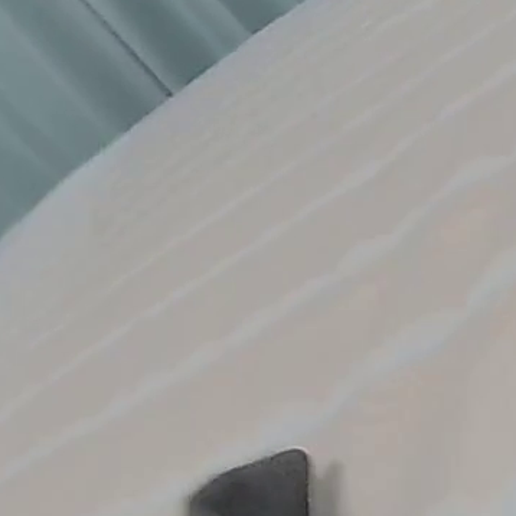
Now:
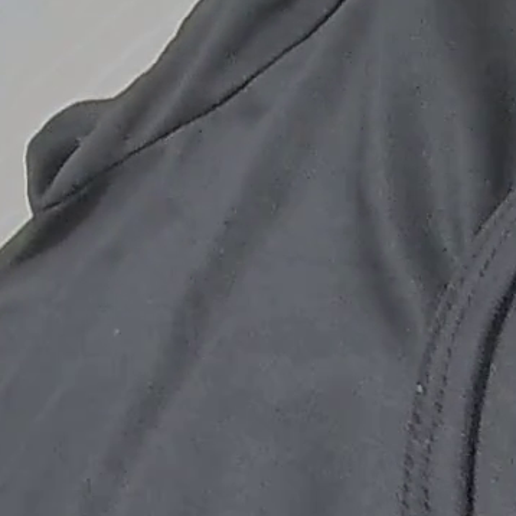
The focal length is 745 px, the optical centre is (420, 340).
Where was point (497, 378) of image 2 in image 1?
out of view
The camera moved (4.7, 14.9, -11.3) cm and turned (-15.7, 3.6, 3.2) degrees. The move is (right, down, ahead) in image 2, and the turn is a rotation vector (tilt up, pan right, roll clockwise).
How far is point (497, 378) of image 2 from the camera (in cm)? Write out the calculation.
Match in image 1: out of view, so can't triangulate
Depth: about 13.1 cm
